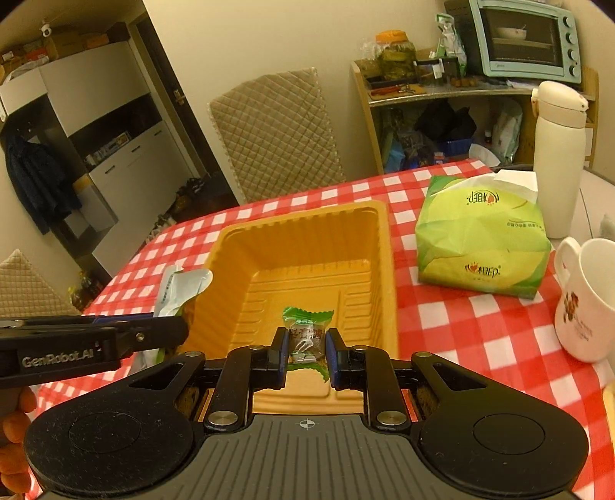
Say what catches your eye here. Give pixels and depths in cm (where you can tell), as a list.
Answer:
- white mug [588, 300]
- small green-wrapped candy [306, 339]: 12.9 cm
- green tissue pack [480, 250]: 21.7 cm

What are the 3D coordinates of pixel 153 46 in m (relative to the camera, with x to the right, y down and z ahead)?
(-1.460, -2.137, 1.908)

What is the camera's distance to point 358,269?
0.34 metres

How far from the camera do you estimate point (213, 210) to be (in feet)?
7.42

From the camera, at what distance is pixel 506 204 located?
201 mm

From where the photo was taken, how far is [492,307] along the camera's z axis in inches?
9.28

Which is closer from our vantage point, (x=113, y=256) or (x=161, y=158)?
(x=113, y=256)

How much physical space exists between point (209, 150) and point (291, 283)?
2668mm

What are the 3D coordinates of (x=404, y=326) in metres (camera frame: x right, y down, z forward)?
(0.094, 0.055, 0.260)

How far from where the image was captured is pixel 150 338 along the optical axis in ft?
0.43

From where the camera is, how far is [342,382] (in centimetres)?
9.0

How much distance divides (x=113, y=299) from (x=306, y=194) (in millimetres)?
428

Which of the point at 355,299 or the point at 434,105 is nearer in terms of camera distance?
the point at 355,299

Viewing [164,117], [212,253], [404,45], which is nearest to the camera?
[212,253]

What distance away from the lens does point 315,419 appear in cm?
5.8

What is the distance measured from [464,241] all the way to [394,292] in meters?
0.08

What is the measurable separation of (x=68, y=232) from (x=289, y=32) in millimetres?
2171

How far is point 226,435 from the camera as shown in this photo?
5.1 centimetres
